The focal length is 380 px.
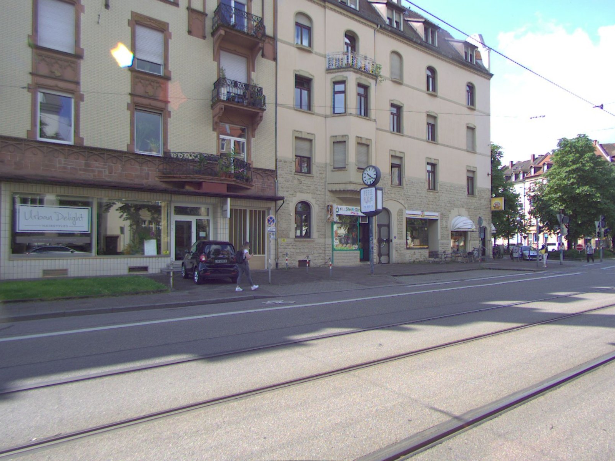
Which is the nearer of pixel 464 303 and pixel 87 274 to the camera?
pixel 464 303

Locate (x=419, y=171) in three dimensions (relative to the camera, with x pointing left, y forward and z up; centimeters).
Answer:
(-803, 2729, 406)

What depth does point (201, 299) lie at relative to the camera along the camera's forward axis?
35.0ft

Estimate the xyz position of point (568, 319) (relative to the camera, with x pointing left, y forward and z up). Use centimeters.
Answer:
(-501, 731, -165)

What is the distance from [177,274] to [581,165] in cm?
4411

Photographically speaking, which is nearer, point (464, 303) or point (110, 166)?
point (464, 303)

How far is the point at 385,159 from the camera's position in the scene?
25228 millimetres

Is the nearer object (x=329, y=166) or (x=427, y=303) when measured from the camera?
(x=427, y=303)

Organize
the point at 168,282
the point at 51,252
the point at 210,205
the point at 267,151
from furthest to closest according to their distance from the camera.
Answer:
the point at 267,151 → the point at 210,205 → the point at 51,252 → the point at 168,282

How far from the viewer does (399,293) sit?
11.6 metres

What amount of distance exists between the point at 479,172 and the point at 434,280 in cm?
1879

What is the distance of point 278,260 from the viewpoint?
66.3 feet

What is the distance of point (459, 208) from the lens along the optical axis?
29976 millimetres

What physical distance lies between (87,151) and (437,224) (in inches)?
902

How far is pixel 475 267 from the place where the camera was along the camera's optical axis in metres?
23.3

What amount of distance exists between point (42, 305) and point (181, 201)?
956cm

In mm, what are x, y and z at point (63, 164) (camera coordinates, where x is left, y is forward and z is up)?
(9566, 14775, 2511)

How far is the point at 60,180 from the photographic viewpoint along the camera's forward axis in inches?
562

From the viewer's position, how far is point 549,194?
4393 centimetres

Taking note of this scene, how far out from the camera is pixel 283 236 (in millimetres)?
20476

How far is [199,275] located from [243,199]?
6.45 m

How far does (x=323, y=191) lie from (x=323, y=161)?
5.51ft

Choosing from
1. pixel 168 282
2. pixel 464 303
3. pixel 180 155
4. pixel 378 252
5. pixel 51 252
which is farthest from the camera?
pixel 378 252
